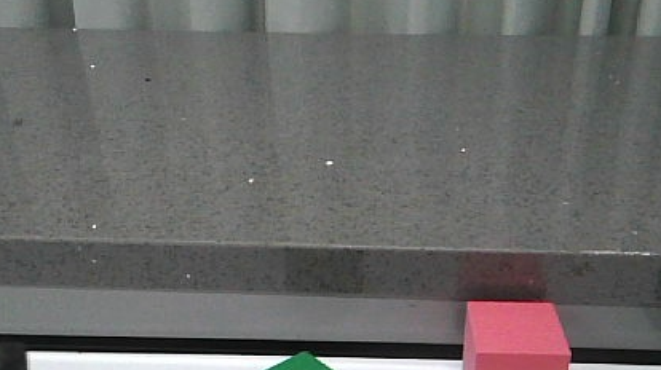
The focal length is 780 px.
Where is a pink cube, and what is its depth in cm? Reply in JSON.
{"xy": [514, 342], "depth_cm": 50.2}
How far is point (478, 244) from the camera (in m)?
0.547
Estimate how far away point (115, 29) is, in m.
1.124
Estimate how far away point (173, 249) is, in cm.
55.5
